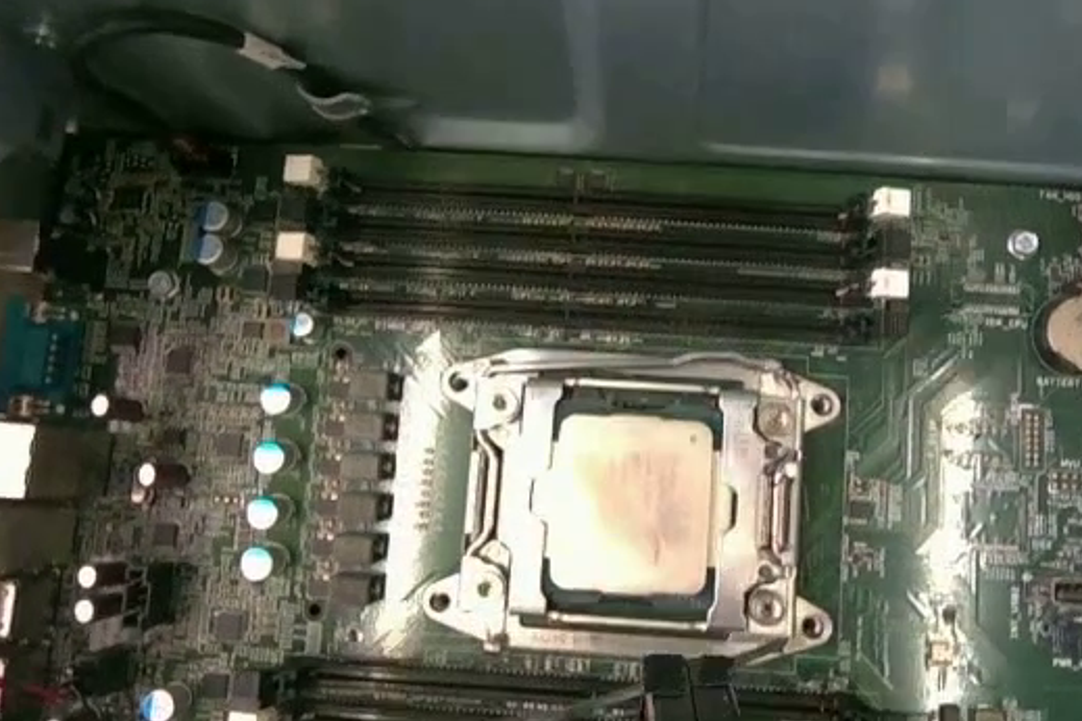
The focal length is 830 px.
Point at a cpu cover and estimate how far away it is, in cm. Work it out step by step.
Location: (776, 490)
Opposite edges: (467, 496), (799, 509)
Size in the image = sqrt((799 - 467)^2 + (509 - 496)^2) = 332 px
Physical size ≈ 8.3 cm
Distance from the camera = focal length * physical size / size in the image = 830 * 8.3 / 332 = 20.8 cm
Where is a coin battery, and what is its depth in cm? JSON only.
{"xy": [1078, 328], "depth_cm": 21.0}
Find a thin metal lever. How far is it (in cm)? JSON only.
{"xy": [557, 709], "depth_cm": 20.3}
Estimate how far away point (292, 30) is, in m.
0.176
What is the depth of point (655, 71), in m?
0.179
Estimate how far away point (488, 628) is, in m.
0.206
